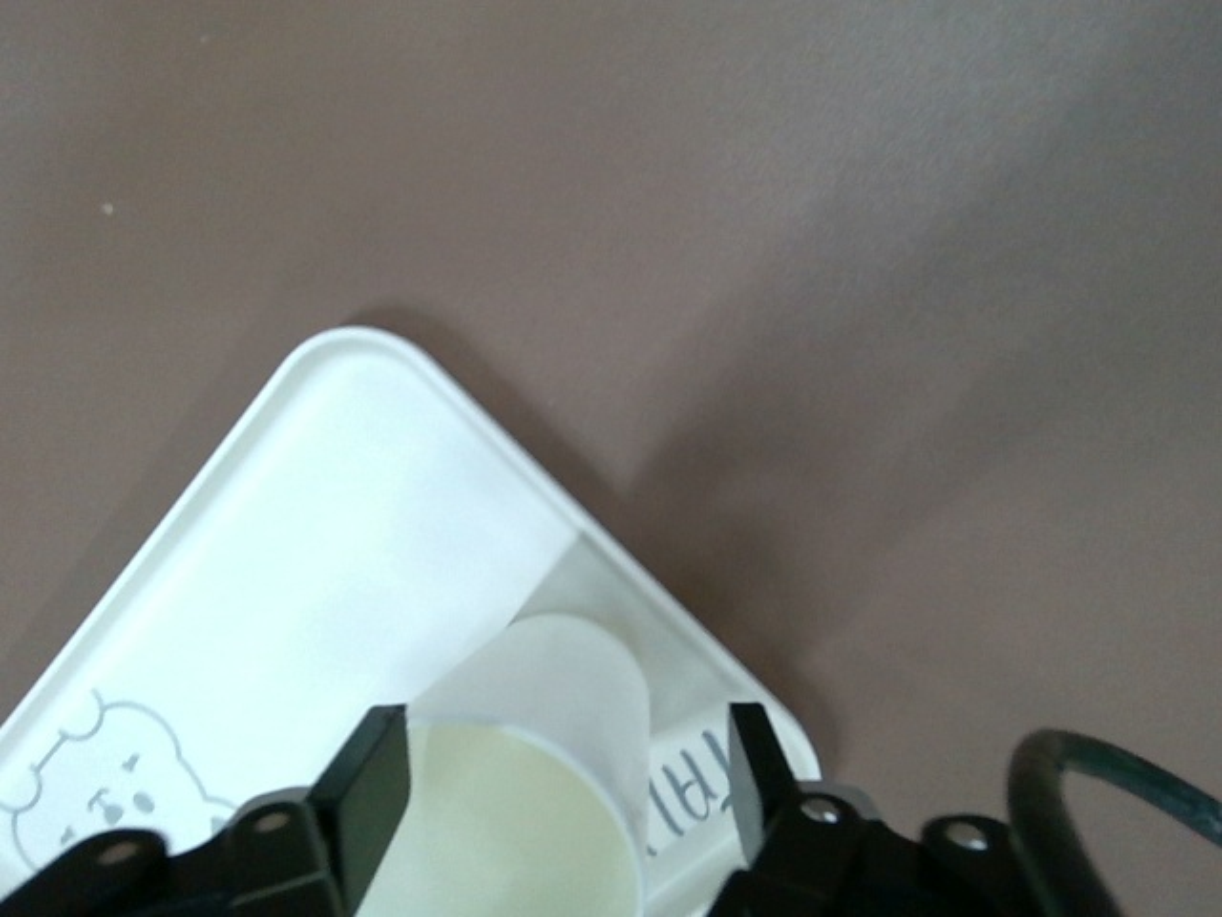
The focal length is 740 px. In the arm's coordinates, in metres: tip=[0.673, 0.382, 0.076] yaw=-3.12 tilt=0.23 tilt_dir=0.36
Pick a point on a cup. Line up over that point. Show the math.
Cup: pixel (524, 820)
Spot straight below the gripper: (566, 730)
Offset right in the image ≈ -0.004 m
Offset up in the image ≈ -0.009 m
Image right, in the arm's axes = (cos(yaw), sin(yaw)) = (cos(-3.12), sin(-3.12)) = (-1.000, -0.022)
Image up, in the arm's axes = (-sin(yaw), cos(yaw)) = (0.022, -1.000)
Move = offset right * image right + offset up * image up = -0.004 * (-1.000, -0.022) + (-0.009) * (0.022, -1.000) = (0.004, 0.009) m
New position = tip + move = (0.673, 0.382) + (0.004, 0.009) = (0.677, 0.391) m
Length of the move = sqrt(0.004^2 + 0.009^2) = 0.010 m
Lined up before moving (within 0.02 m)? 0.010 < 0.02, so yes
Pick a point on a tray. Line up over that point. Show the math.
Tray: pixel (367, 526)
Spot straight below the gripper: (566, 730)
Offset right in the image ≈ -0.087 m
Offset up in the image ≈ 0.024 m
Image right, in the arm's axes = (cos(yaw), sin(yaw)) = (cos(-3.12), sin(-3.12)) = (-1.000, -0.022)
Image up, in the arm's axes = (-sin(yaw), cos(yaw)) = (0.022, -1.000)
Move = offset right * image right + offset up * image up = -0.087 * (-1.000, -0.022) + 0.024 * (0.022, -1.000) = (0.088, -0.022) m
New position = tip + move = (0.673, 0.382) + (0.088, -0.022) = (0.761, 0.360) m
Length of the move = sqrt(0.088^2 + (-0.022)^2) = 0.091 m
Lined up before moving (within 0.02 m)? 0.091 >= 0.02, so no
